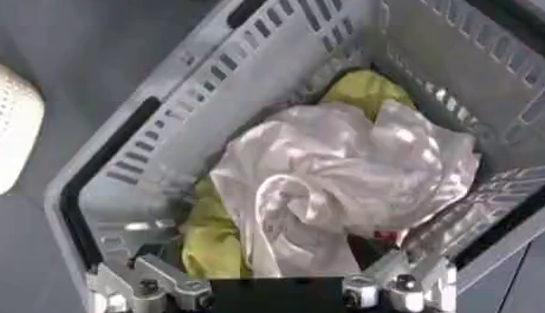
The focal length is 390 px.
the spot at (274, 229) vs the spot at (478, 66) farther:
the spot at (274, 229)
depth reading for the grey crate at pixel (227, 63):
0.343 meters
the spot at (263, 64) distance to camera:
0.366 meters
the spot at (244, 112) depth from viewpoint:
0.400 meters
